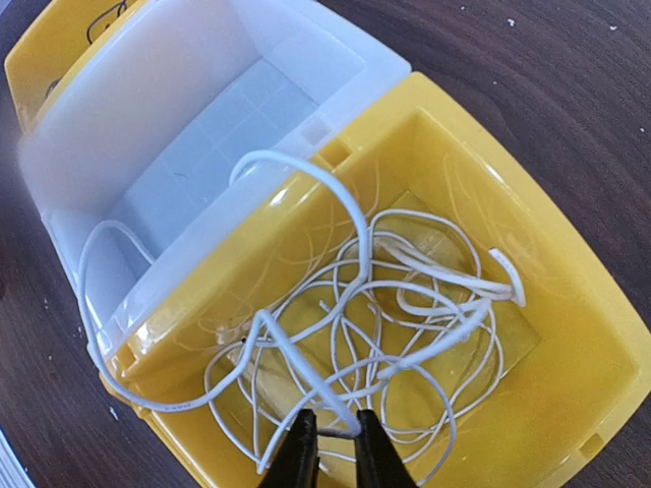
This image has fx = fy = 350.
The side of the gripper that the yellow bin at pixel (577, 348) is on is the right.
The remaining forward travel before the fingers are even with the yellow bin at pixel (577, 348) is 0.4 inches.
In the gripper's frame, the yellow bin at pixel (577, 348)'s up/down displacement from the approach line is 0.6 inches up.
